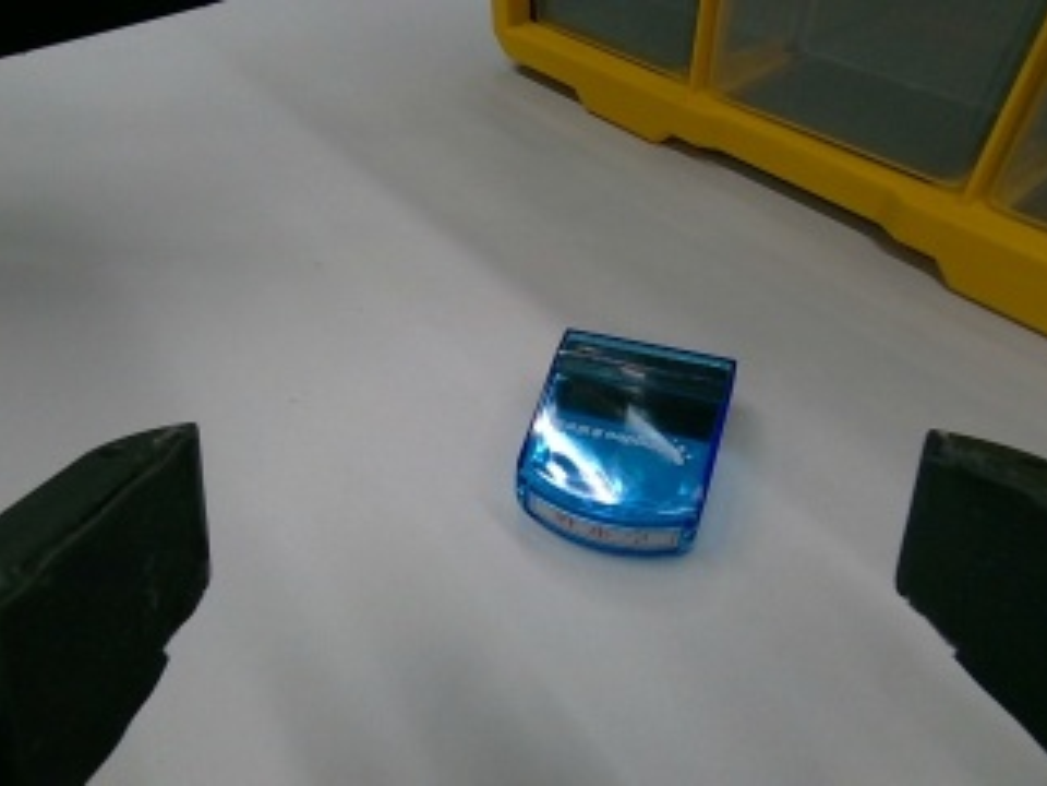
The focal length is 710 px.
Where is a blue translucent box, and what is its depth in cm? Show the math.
Position in the image: (616, 456)
Edges: (534, 421), (712, 466)
Span in the image = sqrt((712 - 534)^2 + (466 - 421)^2) = 184 px
True span: about 4.6 cm
Depth = focal length * true span / span in the image = 710 * 4.6 / 184 = 17.7 cm
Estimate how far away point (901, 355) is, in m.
0.222
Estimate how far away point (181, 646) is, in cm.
17.4
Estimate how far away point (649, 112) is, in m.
0.319
